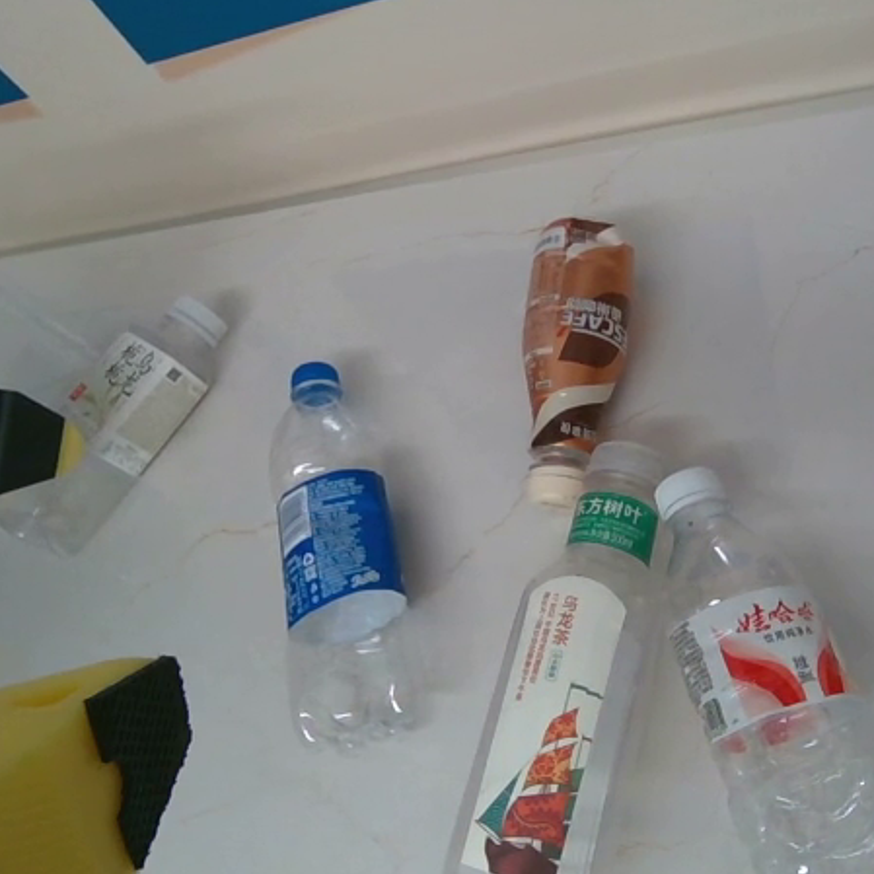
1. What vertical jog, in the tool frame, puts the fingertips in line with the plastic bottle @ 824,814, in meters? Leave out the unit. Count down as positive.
0.165
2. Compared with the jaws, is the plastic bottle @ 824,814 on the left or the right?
right
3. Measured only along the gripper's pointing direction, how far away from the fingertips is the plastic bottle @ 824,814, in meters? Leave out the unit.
0.105
